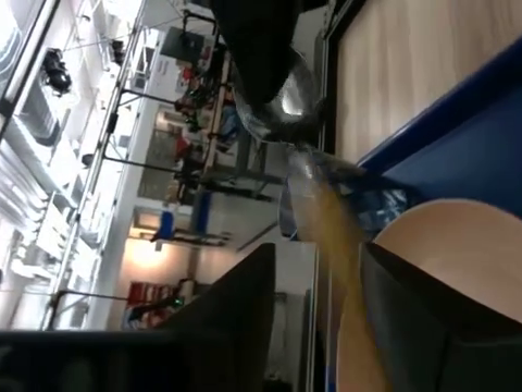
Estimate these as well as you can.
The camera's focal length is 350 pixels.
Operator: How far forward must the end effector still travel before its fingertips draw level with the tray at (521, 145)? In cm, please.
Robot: roughly 15.3 centimetres
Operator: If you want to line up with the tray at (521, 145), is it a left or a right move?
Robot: right
